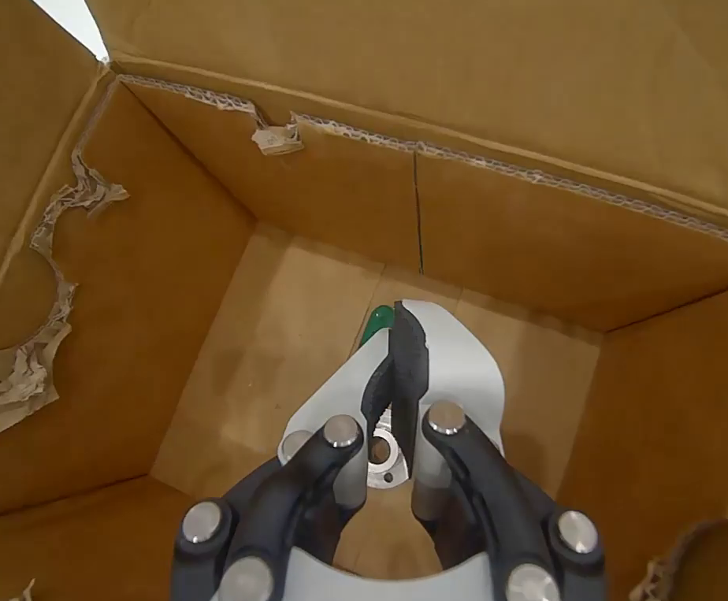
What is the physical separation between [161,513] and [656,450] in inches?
11.85

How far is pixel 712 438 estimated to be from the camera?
0.398 feet

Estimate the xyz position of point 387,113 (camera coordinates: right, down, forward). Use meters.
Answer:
(0.008, -0.069, 0.142)

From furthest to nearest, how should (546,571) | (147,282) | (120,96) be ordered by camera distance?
(147,282)
(120,96)
(546,571)

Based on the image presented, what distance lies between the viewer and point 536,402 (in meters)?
0.255

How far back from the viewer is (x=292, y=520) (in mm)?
69

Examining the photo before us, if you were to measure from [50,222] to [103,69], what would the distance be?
0.074 m

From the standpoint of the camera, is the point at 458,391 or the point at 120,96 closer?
the point at 458,391

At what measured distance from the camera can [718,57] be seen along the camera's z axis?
0.286 feet

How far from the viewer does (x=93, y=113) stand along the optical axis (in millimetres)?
187

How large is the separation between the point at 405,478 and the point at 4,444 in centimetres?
22.2

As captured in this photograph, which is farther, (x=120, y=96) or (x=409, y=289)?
(x=409, y=289)

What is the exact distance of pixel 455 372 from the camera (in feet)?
0.313

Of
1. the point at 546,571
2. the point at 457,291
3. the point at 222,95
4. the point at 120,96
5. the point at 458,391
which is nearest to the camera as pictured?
the point at 546,571

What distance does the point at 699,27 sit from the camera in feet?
0.279

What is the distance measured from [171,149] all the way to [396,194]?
0.448 ft

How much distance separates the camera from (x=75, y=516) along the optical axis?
218 mm

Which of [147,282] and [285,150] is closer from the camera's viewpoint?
[285,150]

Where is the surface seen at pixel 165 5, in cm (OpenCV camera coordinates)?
(-7.1, -10.6, 14.2)

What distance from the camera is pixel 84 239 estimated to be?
202mm

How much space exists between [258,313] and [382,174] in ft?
0.603

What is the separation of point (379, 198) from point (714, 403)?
0.561 ft

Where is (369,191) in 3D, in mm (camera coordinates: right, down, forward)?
(2, -54, 189)
